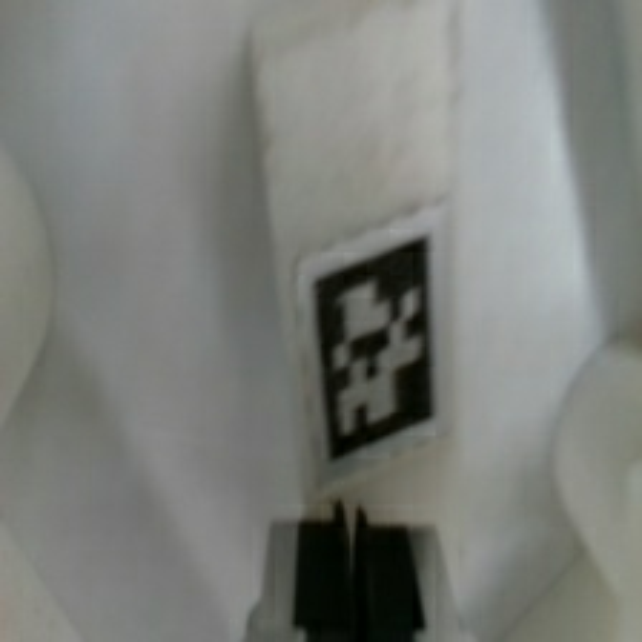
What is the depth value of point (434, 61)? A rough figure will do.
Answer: 3 in
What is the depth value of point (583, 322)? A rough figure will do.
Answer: 5 in
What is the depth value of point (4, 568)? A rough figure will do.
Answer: 4 in
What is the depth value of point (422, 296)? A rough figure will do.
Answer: 3 in
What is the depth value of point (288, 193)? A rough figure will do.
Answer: 3 in
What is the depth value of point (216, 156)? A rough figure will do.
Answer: 4 in
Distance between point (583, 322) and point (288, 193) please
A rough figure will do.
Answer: 4 in
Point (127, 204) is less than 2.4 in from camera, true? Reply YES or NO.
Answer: NO
